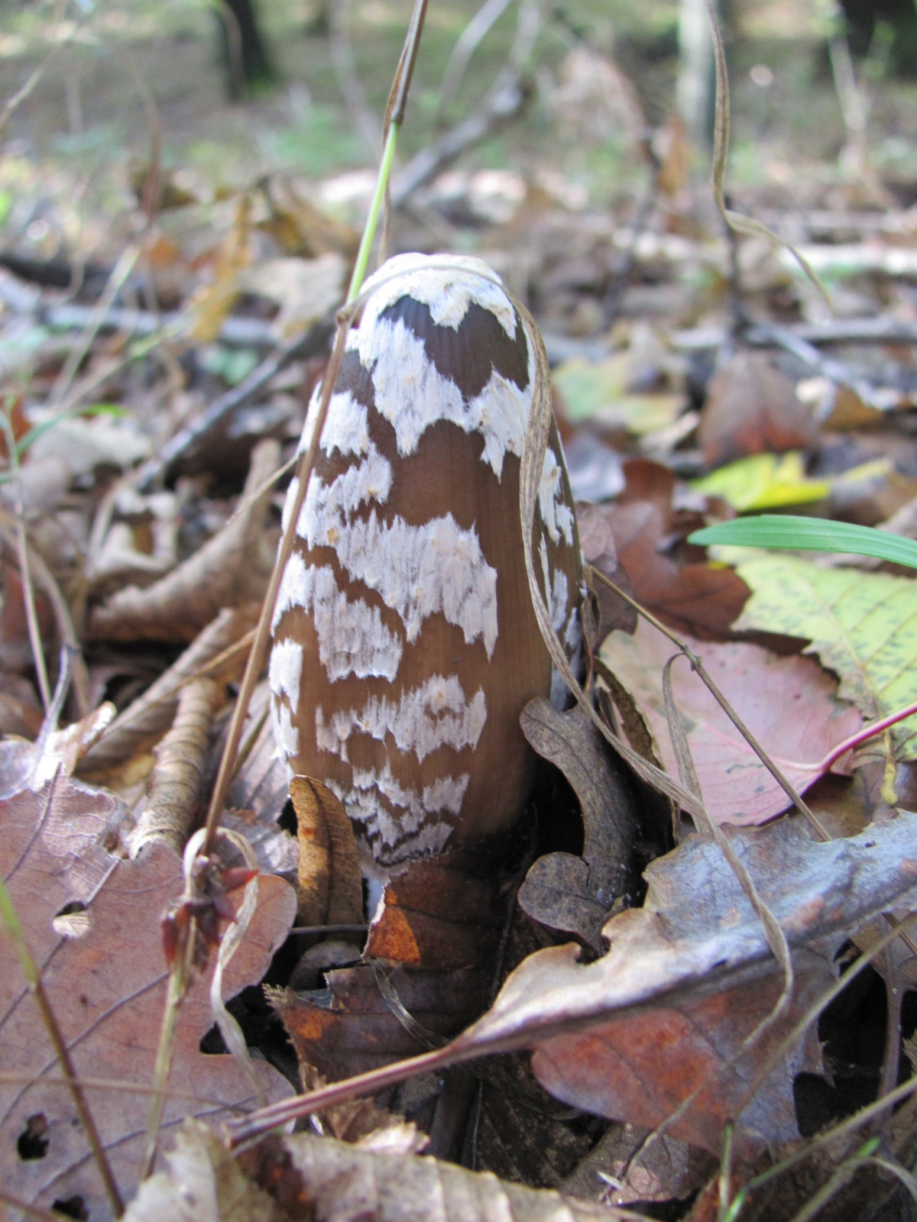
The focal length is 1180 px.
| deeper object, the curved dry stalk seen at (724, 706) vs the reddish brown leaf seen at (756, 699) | the reddish brown leaf |
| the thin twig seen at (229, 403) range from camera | 28 cm |
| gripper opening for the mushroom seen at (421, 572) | 4 cm |
